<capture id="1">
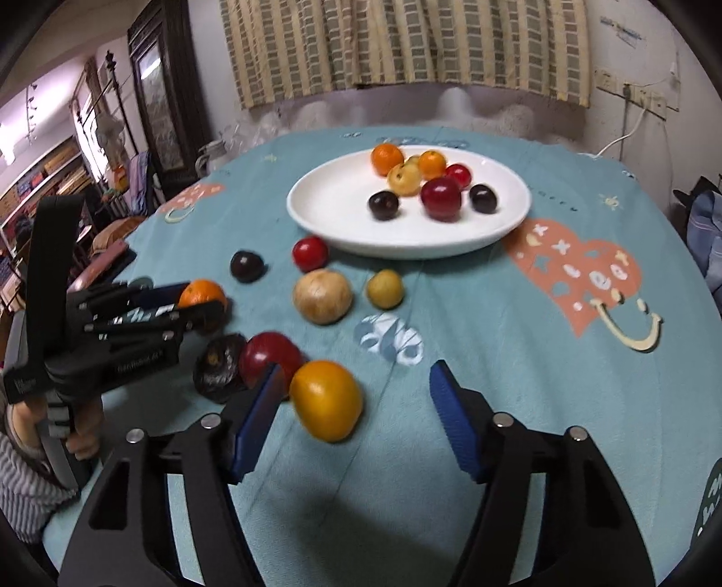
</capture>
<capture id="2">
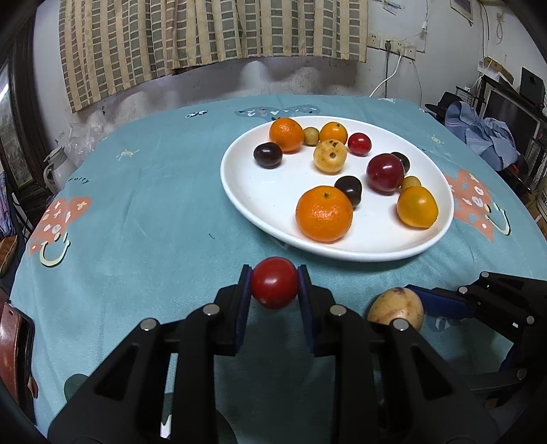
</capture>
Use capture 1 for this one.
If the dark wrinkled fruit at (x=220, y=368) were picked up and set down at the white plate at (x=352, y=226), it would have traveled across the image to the right.
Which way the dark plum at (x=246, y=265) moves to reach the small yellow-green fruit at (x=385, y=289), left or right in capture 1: right.
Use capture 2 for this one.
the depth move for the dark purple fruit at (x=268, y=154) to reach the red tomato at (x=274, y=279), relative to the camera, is closer
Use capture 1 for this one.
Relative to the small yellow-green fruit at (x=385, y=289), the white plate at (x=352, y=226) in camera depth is farther.
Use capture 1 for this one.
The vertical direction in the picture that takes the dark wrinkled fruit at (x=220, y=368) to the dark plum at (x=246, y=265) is up.
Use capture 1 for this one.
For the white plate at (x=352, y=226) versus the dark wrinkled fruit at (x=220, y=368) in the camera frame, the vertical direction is up.
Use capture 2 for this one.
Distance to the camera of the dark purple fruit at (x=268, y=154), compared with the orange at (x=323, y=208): farther.
